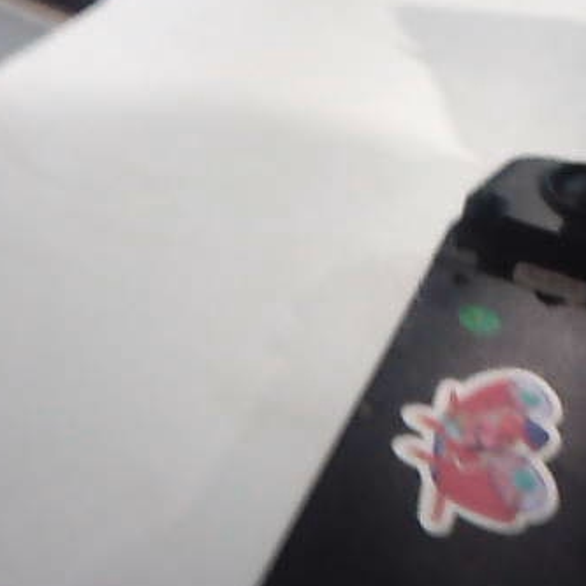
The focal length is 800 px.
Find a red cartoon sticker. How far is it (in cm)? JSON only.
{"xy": [484, 440], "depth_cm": 17.1}
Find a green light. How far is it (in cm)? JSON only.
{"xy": [481, 319], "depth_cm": 20.0}
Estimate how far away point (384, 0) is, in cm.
38.9
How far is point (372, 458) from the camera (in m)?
0.163
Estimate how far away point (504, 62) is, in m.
0.372
